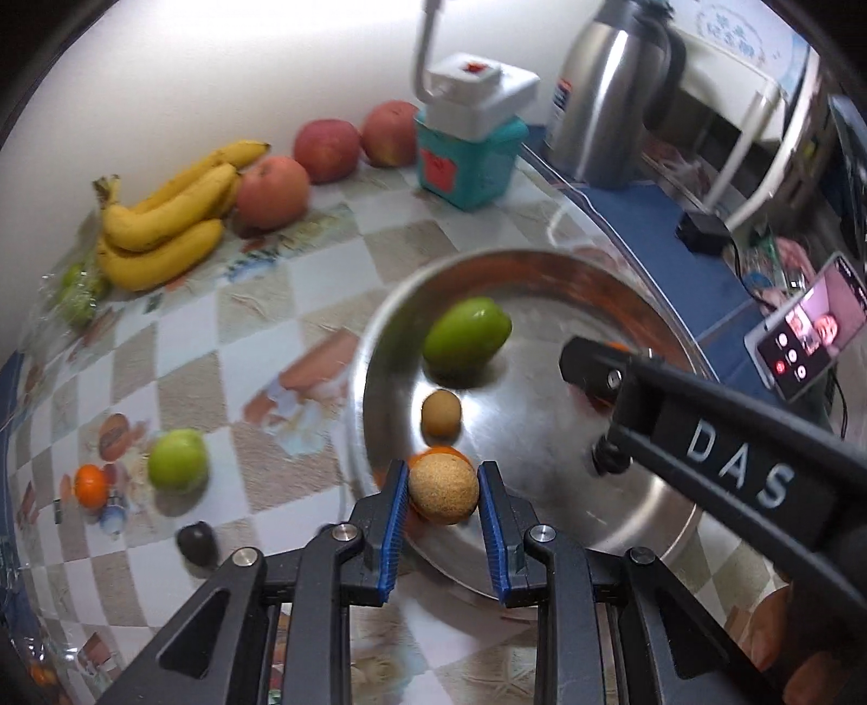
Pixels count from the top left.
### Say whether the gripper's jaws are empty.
No, they are not.

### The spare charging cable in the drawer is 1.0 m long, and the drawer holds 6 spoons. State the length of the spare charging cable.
The spare charging cable is 1.0 m long.

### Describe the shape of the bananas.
The bananas are long and curved.

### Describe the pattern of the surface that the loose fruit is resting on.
The fruit is on a surface with a checked pattern of pale and beige squares, decorated with printed pictures.

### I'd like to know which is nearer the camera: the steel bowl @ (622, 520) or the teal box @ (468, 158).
The steel bowl.

